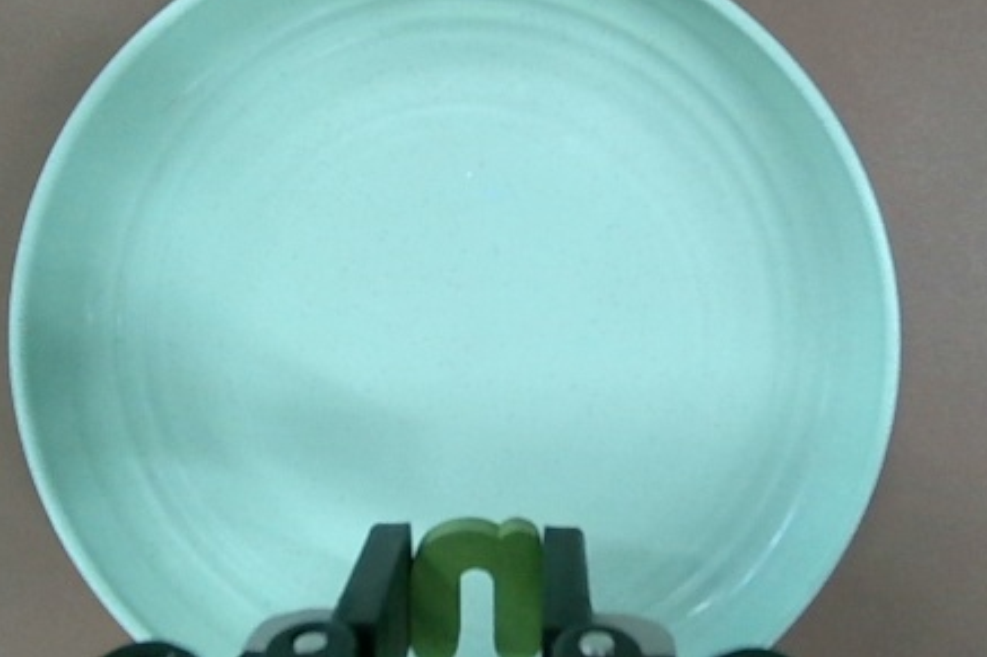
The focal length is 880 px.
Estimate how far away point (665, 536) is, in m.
0.219
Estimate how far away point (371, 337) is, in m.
0.213
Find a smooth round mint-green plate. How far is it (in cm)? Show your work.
Pixel: (450, 215)
Edge pixels: (14, 287), (893, 287)
Span in pixels = 893 − 14 = 879 px
True span ≈ 19.4 cm
Distance = focal length × true span ÷ span in pixels = 880 × 19.4 ÷ 879 = 19.4 cm
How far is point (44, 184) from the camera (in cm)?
18.8
